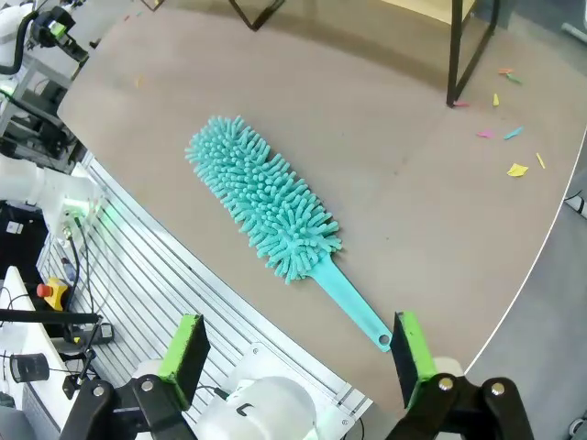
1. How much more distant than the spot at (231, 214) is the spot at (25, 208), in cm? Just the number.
130.5
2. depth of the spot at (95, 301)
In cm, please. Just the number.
77.3
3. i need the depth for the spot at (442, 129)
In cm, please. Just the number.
41.8
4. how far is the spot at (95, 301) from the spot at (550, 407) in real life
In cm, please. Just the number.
162.0
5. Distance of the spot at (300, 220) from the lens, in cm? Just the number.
44.3
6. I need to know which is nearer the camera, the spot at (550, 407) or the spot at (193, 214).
spot at (193, 214)
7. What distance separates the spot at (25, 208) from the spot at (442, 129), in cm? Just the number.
249.9
